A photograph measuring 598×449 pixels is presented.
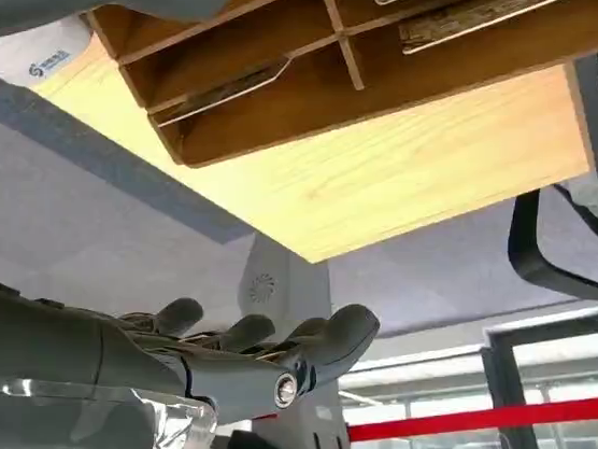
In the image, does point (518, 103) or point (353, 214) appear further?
point (353, 214)

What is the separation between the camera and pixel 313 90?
221 millimetres

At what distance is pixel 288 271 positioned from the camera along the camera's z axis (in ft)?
4.24

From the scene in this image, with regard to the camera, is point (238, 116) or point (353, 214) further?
point (353, 214)

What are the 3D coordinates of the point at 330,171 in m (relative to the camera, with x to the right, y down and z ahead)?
(0.030, -0.052, 0.459)

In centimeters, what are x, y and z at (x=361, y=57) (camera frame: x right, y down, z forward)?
(2.9, -7.7, 21.7)

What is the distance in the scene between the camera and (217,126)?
9.22 inches

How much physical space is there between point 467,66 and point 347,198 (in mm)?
318

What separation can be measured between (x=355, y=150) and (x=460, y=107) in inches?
3.71

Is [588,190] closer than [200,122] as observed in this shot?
No

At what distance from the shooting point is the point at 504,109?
39.2 centimetres

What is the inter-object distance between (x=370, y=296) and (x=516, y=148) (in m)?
2.15

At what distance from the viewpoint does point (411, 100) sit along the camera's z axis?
0.657 feet

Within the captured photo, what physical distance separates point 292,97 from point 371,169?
0.25 metres

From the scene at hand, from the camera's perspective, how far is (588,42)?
183mm

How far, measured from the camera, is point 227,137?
0.23 m

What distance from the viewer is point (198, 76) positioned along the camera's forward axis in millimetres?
214
